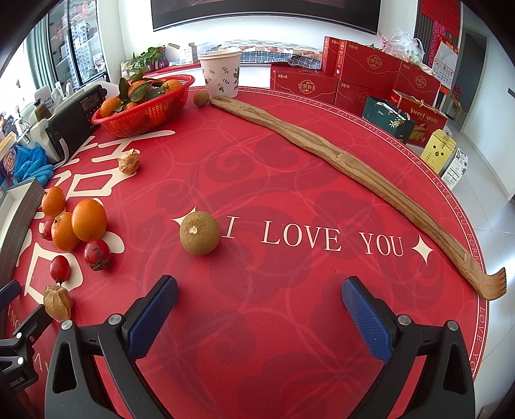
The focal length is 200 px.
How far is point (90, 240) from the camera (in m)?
0.108
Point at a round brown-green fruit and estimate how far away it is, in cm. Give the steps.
Position in the image: (199, 231)
Edge pixels: (200, 211), (200, 255)
Size in the image = 255 − 211 = 44 px
True size ≈ 2.6 cm
Distance = focal length × true size ÷ size in the image = 200 × 2.6 ÷ 44 = 11.8 cm
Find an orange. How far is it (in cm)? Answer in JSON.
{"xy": [90, 217], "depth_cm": 11.1}
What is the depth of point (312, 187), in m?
0.162
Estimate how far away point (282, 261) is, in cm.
12.4
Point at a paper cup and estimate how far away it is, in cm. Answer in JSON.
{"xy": [220, 66], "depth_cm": 22.8}
